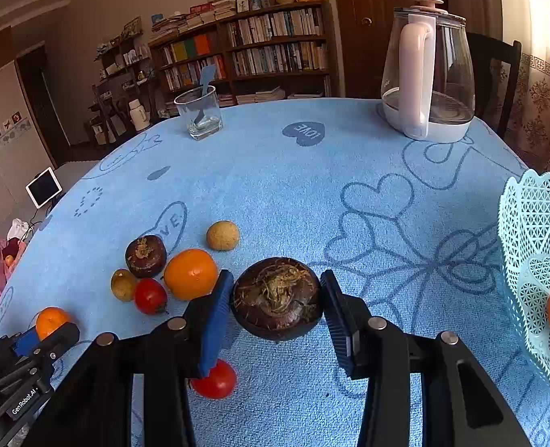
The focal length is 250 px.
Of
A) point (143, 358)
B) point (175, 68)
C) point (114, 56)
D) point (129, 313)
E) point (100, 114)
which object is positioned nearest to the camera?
point (143, 358)

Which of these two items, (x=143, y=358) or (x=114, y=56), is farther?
(x=114, y=56)

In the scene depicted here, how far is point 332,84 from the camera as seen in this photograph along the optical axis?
5.134ft

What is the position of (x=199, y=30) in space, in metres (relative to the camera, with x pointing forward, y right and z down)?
(1.513, -0.622, -1.577)

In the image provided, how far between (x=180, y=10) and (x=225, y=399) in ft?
8.03

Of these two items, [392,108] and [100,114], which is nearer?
[392,108]

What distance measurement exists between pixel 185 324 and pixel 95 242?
0.814ft

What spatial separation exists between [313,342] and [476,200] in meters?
0.21

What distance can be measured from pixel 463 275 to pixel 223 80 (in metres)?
2.13

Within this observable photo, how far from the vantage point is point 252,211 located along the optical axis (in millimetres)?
236

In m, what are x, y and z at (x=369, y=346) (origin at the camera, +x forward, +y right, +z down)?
(0.068, 0.030, 0.039)

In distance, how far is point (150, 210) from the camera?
26.5 centimetres

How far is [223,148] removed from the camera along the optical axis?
0.34 m

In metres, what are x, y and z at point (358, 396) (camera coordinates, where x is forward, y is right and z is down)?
(0.112, 0.048, 0.100)

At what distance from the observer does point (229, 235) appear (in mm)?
199

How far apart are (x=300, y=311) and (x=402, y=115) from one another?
0.26 m

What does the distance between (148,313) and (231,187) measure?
157 millimetres

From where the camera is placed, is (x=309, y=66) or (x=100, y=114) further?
(x=100, y=114)

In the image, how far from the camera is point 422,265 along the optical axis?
0.16 m

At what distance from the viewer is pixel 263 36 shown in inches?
56.63

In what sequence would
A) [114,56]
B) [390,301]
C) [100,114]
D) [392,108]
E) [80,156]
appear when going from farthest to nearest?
1. [80,156]
2. [100,114]
3. [114,56]
4. [392,108]
5. [390,301]

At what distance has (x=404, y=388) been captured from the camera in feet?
0.15

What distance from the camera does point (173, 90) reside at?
202.1cm
